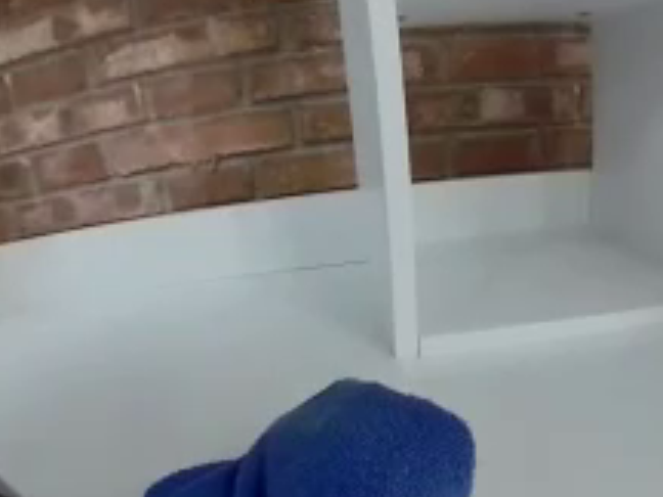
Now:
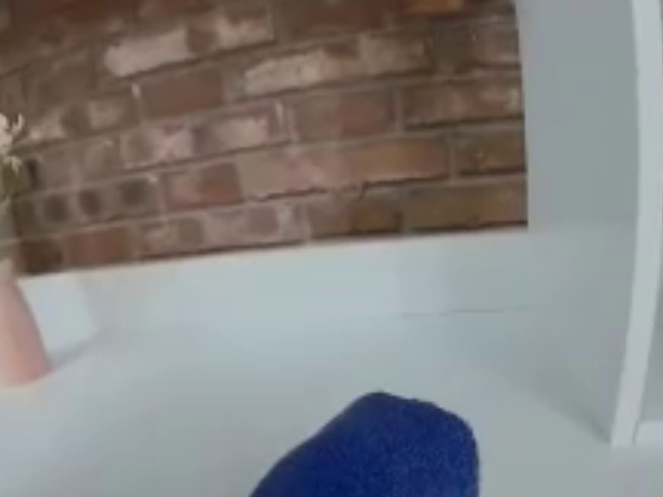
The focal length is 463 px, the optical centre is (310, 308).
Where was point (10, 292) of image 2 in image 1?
out of view
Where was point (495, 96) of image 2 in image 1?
[332, 70]
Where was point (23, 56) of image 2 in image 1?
out of view
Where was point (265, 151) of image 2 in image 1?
[126, 130]
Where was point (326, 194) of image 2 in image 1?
[184, 168]
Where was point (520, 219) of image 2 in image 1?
[353, 182]
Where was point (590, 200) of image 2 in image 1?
[371, 148]
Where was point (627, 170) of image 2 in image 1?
[377, 113]
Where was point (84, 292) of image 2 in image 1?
out of view
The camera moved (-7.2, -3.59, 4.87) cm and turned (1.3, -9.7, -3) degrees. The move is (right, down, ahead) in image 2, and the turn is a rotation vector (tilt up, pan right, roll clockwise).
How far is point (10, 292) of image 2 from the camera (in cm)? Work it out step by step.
Match in image 1: out of view, so can't triangulate
Depth ~ 42.7 cm
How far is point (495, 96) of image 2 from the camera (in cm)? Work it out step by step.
Match in image 1: (332, 70)
Lens distortion: too large to triangulate
Depth ~ 46.0 cm
